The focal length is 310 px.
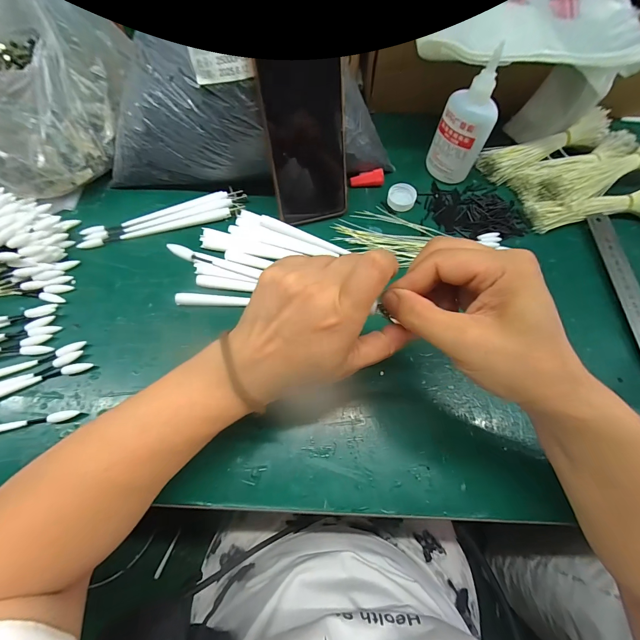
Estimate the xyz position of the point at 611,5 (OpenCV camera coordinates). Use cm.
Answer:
(29.4, -31.7, 31.6)

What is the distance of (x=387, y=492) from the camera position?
0.812 ft

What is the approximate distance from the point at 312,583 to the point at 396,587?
87mm

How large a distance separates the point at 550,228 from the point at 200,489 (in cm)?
44.0

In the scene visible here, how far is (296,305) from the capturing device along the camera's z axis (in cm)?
17.7

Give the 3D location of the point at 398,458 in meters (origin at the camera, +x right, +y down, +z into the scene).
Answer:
(0.065, 0.115, 0.259)

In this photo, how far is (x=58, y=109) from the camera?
1.062 ft

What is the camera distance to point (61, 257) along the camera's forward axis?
0.324 metres

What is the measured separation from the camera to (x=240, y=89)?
271 millimetres

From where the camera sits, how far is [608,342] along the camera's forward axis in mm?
309

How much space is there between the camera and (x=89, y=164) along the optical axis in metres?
0.352

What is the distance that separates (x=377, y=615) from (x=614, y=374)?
11.82 inches

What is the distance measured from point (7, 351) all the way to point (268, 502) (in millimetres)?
271

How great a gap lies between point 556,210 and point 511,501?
0.309 m

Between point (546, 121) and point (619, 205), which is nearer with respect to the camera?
point (619, 205)

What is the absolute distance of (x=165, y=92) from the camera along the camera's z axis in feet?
0.968

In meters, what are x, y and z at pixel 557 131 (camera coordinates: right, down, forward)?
(0.306, -0.244, 0.404)

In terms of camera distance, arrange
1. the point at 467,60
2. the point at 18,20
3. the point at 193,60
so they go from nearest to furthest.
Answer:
the point at 193,60 → the point at 467,60 → the point at 18,20

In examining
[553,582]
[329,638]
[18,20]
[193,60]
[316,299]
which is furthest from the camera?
[553,582]

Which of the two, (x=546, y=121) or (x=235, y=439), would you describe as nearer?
(x=235, y=439)

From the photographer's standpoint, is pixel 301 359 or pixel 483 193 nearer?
pixel 301 359

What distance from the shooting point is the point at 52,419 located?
0.850 ft

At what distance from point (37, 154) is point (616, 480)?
547 millimetres
